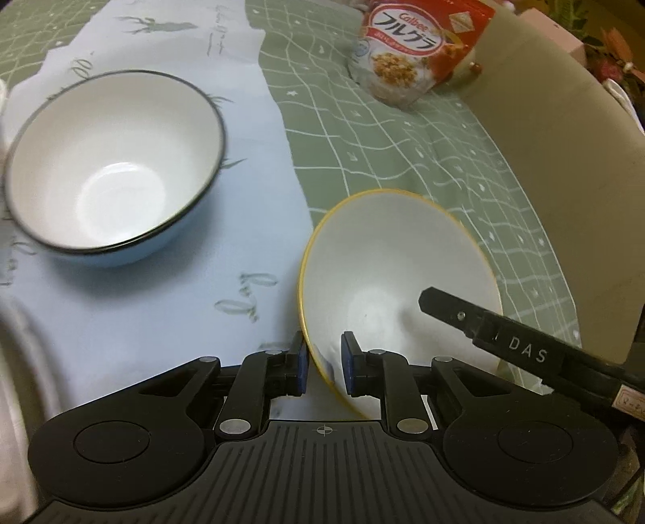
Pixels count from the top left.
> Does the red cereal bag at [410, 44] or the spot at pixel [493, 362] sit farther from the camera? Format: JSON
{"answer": "red cereal bag at [410, 44]"}
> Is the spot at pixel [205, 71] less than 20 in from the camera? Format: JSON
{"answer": true}
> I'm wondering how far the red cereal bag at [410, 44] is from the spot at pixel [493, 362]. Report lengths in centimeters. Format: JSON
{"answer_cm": 47.7}
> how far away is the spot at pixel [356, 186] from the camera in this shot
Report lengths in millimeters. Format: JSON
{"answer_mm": 290}
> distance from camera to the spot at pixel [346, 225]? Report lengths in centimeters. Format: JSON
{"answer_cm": 18.5}
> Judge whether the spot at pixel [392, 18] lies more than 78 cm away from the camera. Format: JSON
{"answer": false}
